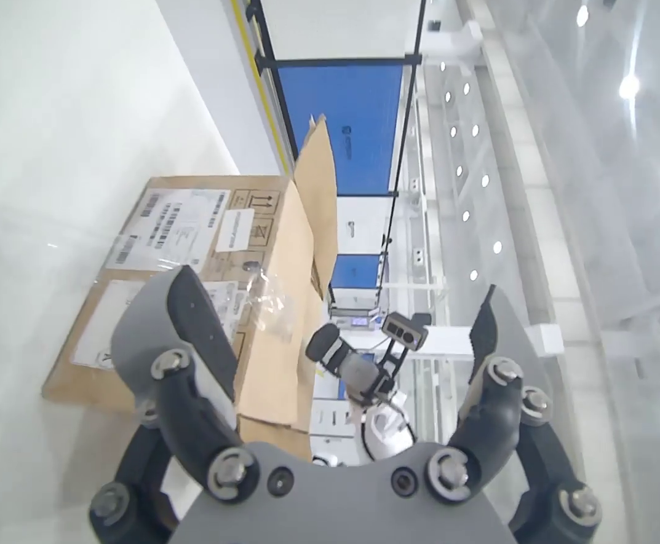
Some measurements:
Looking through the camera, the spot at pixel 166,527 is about 68 mm away.
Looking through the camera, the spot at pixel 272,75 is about 2224 mm away.
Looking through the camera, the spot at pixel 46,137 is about 223 mm away.
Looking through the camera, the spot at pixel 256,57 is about 2103 mm away.
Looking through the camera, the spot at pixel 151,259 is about 274 mm away.
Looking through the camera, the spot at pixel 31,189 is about 215 mm away.
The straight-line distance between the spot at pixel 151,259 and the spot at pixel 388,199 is 3289 mm.
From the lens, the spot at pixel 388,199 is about 3348 mm away.
